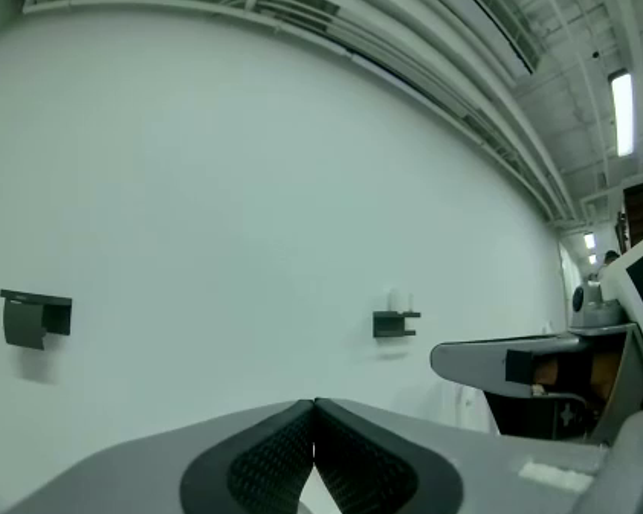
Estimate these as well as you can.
The distance between the lens and the surface at [277, 200] is 779 mm.
Relative to the camera, the surface at [300, 221] sits at a depth of 800 mm.
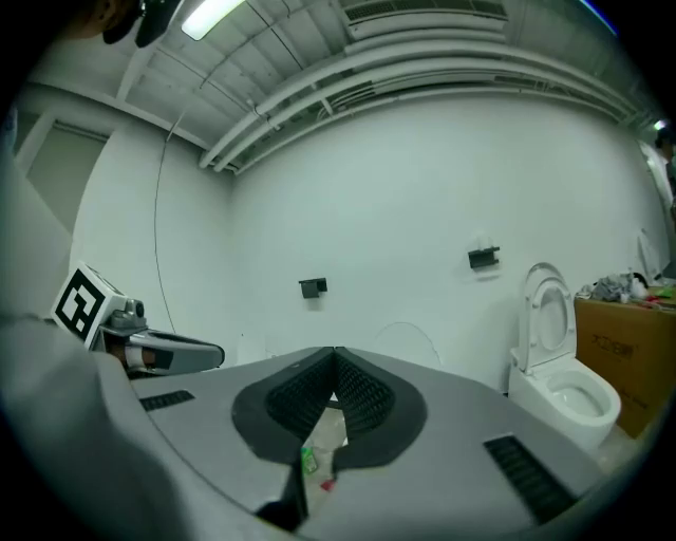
The distance between the lens and the surface at [399, 313] is 966 mm.
Relative to the camera, the surface at [429, 248] sits at a depth of 915 mm.
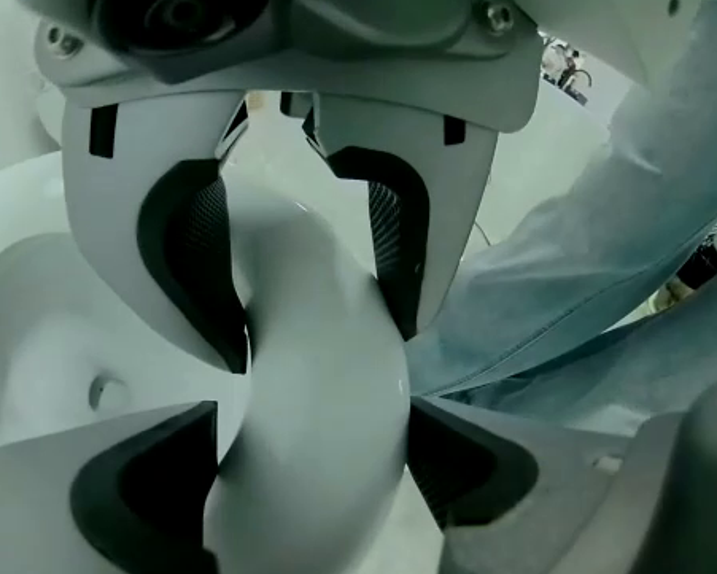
The distance between the lens and the surface at [441, 256] is 99 mm.
Relative to the camera, the surface at [412, 142] sits at a depth of 68 mm.
